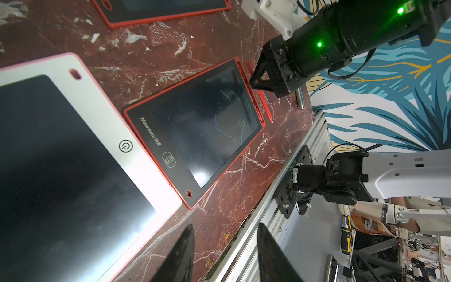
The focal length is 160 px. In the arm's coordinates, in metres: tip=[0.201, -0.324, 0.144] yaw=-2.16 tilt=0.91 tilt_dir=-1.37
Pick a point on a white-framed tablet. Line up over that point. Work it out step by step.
White-framed tablet: pixel (88, 198)
Spot straight below the gripper: (155, 196)
Error right in the image: about -0.060 m
Error up in the image: about 0.008 m
Image right, in the arm's axes = (cos(yaw), sin(yaw)) = (cos(-2.16), sin(-2.16)) = (-0.556, -0.831)
Image up, in the arm's axes = (-sin(yaw), cos(yaw)) = (0.831, -0.556)
Move = error right * image right + error up * image up = -0.060 * (-0.556, -0.831) + 0.008 * (0.831, -0.556) = (0.040, 0.045) m
New position = tip + move = (0.201, -0.324) + (0.040, 0.045) = (0.241, -0.279) m
Distance to move = sqrt(0.040^2 + 0.045^2) = 0.060 m
Lined up already (within 0.02 m)? 0.060 >= 0.02, so no
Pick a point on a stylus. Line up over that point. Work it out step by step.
Stylus: pixel (248, 63)
Spot straight below the gripper: (155, 196)
Error right in the image: about 0.172 m
Error up in the image: about 0.227 m
Image right, in the arm's axes = (cos(yaw), sin(yaw)) = (cos(-2.16), sin(-2.16)) = (-0.556, -0.831)
Image up, in the arm's axes = (-sin(yaw), cos(yaw)) = (0.831, -0.556)
Move = error right * image right + error up * image up = 0.172 * (-0.556, -0.831) + 0.227 * (0.831, -0.556) = (0.093, -0.269) m
New position = tip + move = (0.201, -0.324) + (0.093, -0.269) = (0.294, -0.593) m
Distance to move = sqrt(0.093^2 + (-0.269)^2) = 0.285 m
Lined up already (within 0.02 m)? 0.285 >= 0.02, so no
